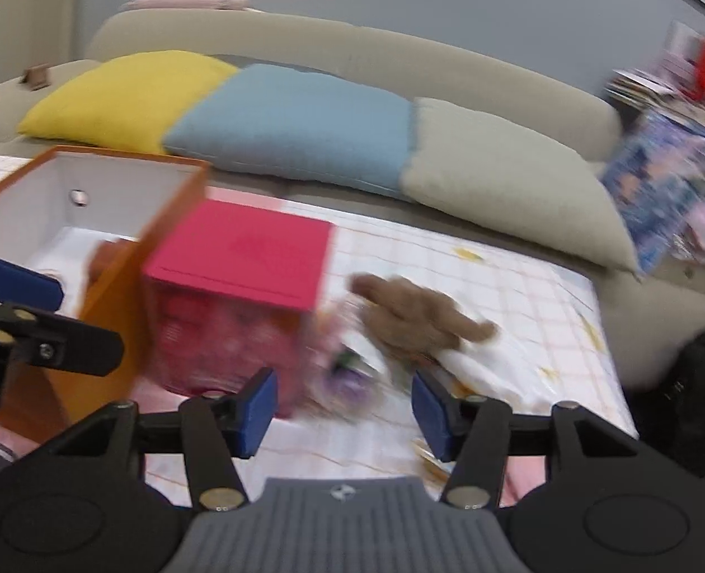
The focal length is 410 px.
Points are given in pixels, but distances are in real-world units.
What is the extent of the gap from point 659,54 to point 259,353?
1784 millimetres

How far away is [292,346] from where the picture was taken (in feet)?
0.921

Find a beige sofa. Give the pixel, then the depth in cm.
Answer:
(353,42), 116.1 cm

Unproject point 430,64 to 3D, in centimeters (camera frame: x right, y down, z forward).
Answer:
(24.5, -68.8, 116.0)

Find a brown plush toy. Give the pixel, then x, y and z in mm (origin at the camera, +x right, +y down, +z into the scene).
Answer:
(420, 316), at (51, 22, 312)

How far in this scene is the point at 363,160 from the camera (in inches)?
25.39

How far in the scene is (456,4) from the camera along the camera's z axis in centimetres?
117.5

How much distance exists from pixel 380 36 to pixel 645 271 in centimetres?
103.0

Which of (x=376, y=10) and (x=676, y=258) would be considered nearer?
(x=676, y=258)

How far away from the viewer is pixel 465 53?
117.2 centimetres

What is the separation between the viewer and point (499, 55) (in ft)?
4.116

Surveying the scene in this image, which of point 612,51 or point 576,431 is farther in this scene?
point 612,51

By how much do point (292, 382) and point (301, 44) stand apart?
1.206 m

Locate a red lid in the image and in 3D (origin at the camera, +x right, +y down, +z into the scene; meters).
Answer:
(241,249), at (-0.079, -0.026, 0.290)

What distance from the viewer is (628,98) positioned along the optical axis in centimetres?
111.2

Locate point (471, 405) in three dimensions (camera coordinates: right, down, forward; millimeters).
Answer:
(28, 28, 92)

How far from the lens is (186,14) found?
1.161 meters

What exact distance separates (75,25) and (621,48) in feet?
11.013

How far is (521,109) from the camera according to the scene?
46.10 inches

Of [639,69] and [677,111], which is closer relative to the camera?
[677,111]
